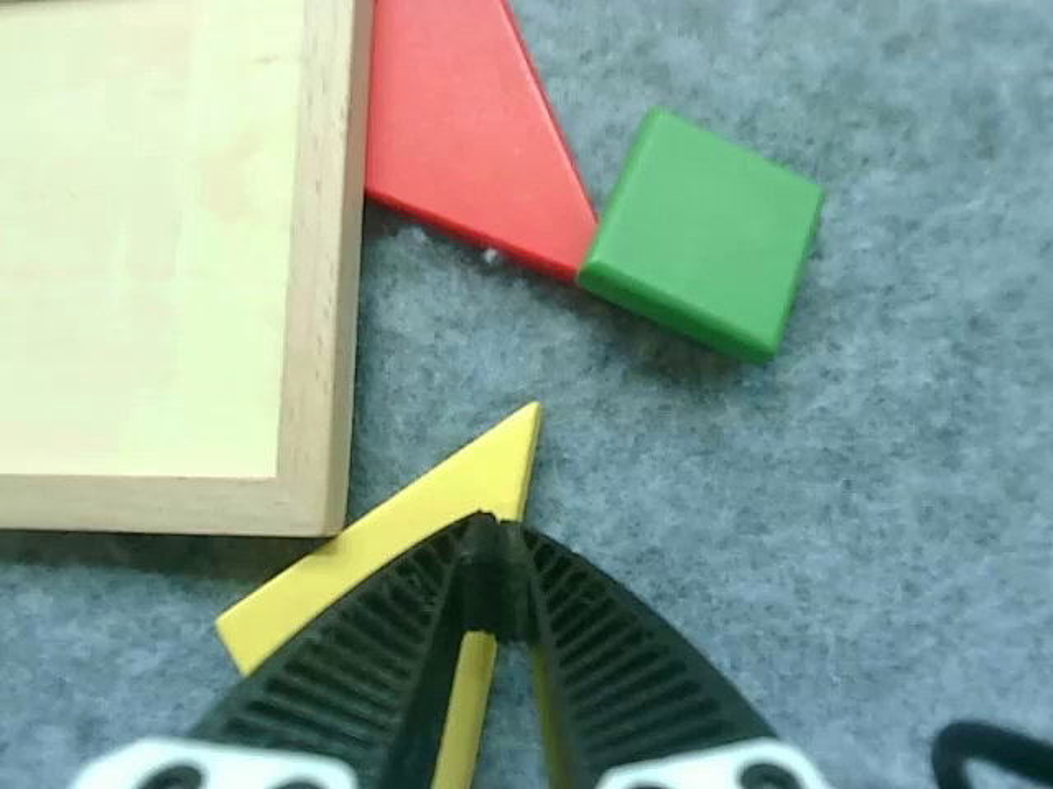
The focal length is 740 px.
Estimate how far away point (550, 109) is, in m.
0.142
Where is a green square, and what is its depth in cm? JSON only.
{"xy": [706, 230], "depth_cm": 12.5}
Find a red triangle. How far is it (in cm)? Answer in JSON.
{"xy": [453, 133], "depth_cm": 14.1}
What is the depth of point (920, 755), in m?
0.123
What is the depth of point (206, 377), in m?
0.138
